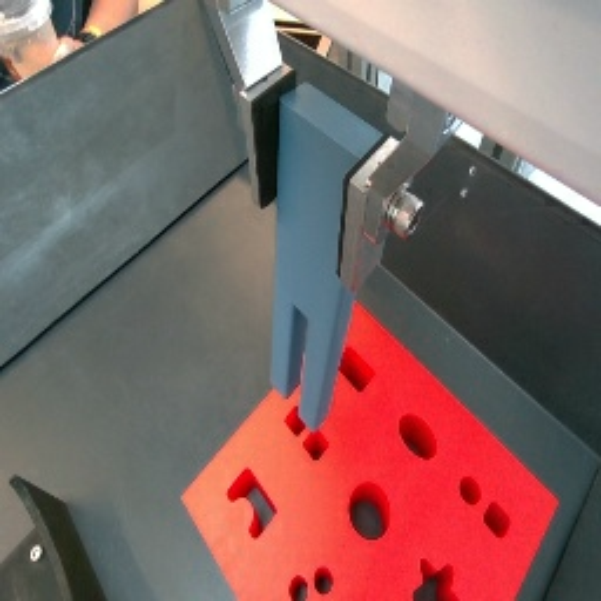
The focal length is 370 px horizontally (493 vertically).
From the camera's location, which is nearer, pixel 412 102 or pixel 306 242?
pixel 412 102

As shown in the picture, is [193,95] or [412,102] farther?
[193,95]

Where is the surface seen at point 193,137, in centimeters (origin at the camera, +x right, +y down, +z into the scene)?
(-15.1, -18.5, 55.2)

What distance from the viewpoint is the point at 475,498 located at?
0.321m

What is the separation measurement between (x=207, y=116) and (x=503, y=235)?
16.85 inches

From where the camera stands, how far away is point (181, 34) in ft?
1.782

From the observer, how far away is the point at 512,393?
1.312 ft

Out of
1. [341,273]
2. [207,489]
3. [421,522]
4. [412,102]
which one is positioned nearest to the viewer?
[412,102]

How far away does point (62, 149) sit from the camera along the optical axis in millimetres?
477

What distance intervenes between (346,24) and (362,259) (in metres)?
0.058

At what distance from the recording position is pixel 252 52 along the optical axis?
0.123 meters

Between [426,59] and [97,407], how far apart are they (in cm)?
44.9

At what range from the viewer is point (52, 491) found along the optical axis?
38.0 cm

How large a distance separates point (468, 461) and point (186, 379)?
11.93 inches

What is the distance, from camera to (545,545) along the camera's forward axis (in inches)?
13.14

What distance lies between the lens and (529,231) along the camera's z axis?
0.345 meters

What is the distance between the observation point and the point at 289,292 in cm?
17.8

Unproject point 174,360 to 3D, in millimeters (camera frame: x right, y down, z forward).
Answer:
(-144, 54, 442)

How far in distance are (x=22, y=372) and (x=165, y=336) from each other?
176 millimetres

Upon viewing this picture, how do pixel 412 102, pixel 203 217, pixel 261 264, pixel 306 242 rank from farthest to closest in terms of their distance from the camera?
pixel 203 217 > pixel 261 264 > pixel 306 242 > pixel 412 102

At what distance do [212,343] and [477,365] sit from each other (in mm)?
312

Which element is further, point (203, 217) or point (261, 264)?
point (203, 217)

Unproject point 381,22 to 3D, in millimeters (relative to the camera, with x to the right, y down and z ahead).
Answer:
(18, -44, 76)
